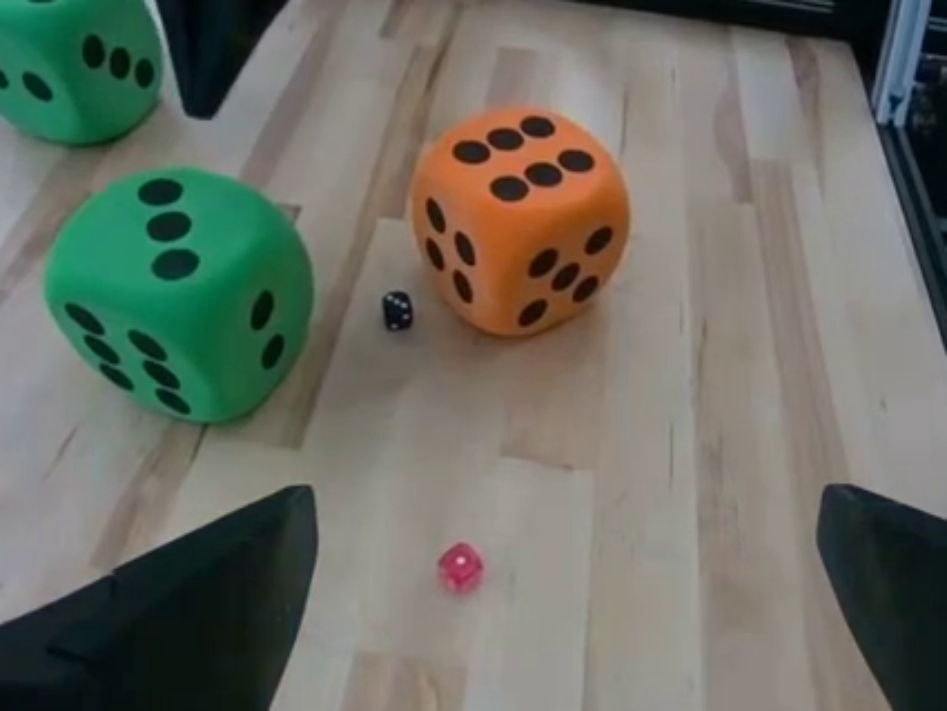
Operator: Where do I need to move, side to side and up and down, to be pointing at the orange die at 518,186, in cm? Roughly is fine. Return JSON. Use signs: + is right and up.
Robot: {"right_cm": -1, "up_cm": 3}
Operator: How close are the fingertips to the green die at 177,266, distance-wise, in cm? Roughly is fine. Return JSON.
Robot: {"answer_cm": 21}
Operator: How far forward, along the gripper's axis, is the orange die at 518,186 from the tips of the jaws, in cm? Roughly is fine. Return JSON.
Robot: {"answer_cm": 22}
